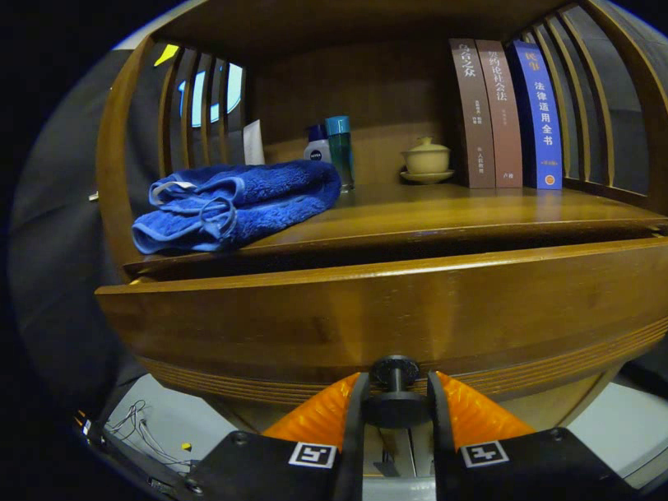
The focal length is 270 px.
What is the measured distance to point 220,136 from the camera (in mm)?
390

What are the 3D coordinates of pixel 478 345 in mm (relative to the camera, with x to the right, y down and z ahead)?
(73, 57, 117)

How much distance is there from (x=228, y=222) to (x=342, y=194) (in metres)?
0.249

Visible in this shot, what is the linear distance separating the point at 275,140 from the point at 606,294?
1.812 feet

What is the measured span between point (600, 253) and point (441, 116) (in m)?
0.419

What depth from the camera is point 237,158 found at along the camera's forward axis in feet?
1.438

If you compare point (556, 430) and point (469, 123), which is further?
point (469, 123)

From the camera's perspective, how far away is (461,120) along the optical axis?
11.23 inches

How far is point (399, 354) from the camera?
12.7 centimetres

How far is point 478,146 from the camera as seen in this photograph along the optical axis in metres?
0.275

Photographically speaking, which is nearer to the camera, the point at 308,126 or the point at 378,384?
the point at 378,384

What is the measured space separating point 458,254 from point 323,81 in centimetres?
47.7

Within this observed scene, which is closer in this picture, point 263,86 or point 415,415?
point 415,415

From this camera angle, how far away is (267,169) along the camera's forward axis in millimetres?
246

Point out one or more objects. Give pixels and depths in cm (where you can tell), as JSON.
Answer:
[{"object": "wooden countertop", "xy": [477, 211], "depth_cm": 17.3}, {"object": "white bottle", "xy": [317, 148], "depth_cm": 41.9}, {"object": "saucer", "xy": [428, 178], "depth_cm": 36.2}, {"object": "folded blue towel", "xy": [234, 203]}]

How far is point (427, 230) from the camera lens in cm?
14.7

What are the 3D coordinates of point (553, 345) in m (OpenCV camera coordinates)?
(0.124, 0.064, 0.108)

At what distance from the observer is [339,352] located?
13.3 cm
